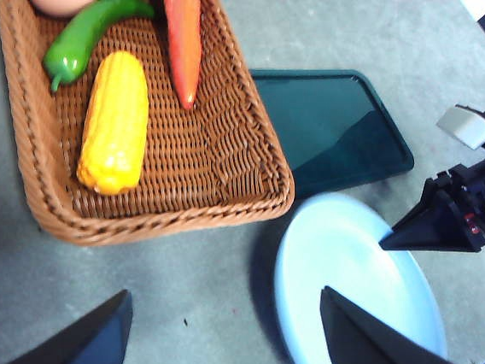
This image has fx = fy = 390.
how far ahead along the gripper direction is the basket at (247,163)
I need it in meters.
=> 0.228 m
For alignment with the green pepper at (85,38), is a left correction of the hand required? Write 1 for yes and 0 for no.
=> 1
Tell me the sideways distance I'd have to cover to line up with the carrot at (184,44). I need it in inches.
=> left by 1.6 in
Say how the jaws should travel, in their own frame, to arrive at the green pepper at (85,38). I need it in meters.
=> left by 0.121 m / up by 0.088 m / forward by 0.253 m
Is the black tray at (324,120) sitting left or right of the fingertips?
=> right
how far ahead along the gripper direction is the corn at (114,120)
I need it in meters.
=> 0.181 m
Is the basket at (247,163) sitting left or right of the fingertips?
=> right
